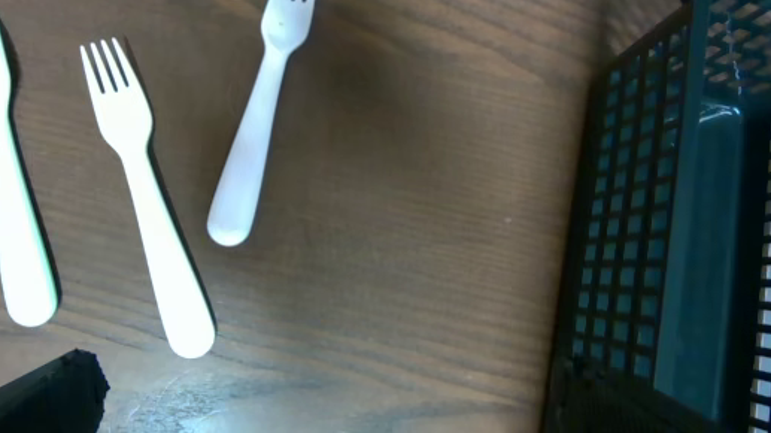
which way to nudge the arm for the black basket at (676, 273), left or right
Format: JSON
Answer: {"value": "right"}
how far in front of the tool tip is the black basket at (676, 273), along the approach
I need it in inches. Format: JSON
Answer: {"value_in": 3.4}
